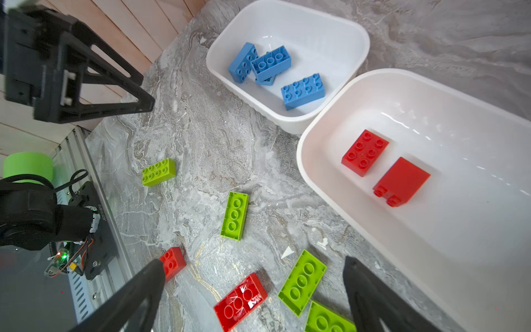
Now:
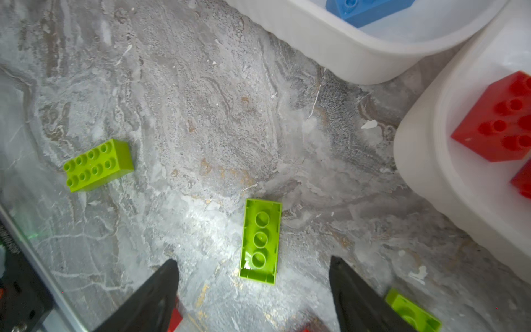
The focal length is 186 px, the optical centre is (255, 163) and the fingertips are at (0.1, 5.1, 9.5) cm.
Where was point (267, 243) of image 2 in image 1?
[237, 217]
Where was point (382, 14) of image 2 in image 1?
[306, 101]
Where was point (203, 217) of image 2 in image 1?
[207, 204]
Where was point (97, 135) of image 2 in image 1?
[160, 157]
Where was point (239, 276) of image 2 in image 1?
[221, 239]
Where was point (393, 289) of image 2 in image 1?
[306, 250]
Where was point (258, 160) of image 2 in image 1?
[240, 173]
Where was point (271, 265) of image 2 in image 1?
[238, 230]
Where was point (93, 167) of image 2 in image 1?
[156, 171]
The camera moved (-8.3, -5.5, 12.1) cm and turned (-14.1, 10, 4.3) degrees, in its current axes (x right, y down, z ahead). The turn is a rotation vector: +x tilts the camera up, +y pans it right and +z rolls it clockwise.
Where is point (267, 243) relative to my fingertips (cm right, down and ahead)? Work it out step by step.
Match in image 1: (237, 217)
Lens distortion: small
With the camera's turn undone = (237, 217) rotated by (14.1, -10, -4.3) degrees = (207, 173)
Disparity in y = 173 - 243 = -70 px
Pixels from centre = 173 - 163 = 10 px
Depth = (focal length * move down - pixels from centre * move ahead) / disparity = (186 * (-5.5) - 10 * 12.1) / (-70) = (-1023 - 121) / (-70) = -1144 / (-70) = 16.3 cm
Right of the camera: about 1.0 cm
Down from the camera: about 6.5 cm
From the fingertips = (right, down, depth) - fingertips = (1.0, 6.5, 16.3) - (0.1, 5.1, 9.5) = (0.9, 1.4, 6.8) cm
Between the fingers? no
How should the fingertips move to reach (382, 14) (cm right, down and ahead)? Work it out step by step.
Match in image 1: (306, 101)
Lens distortion: small
With the camera's turn undone = (306, 101) rotated by (14.1, -10, -4.3) degrees = (269, 44)
Disparity in x = 269 - 382 = -113 px
Pixels from centre = 269 - 255 = 14 px
Depth = (focal length * move right - pixels from centre * move ahead) / disparity = (186 * (-8.3) - 14 * 12.1) / (-113) = (-1543.8 - 169.4) / (-113) = -1713.2 / (-113) = 15.2 cm
Right of the camera: about 10.5 cm
Down from the camera: about -11.4 cm
From the fingertips = (right, down, depth) - fingertips = (10.5, -11.4, 15.2) - (0.1, 5.1, 9.5) = (10.4, -16.5, 5.7) cm
Between the fingers? no
